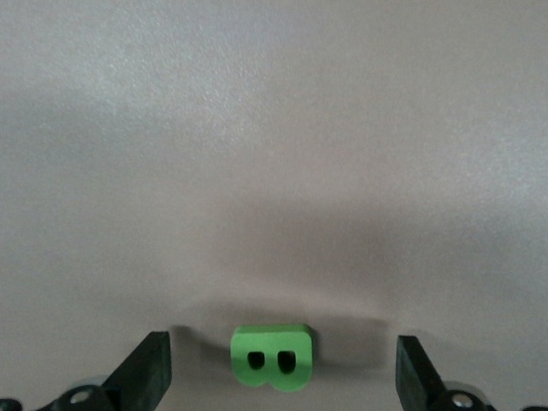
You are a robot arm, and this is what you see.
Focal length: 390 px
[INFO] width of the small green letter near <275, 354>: 3.1 cm.
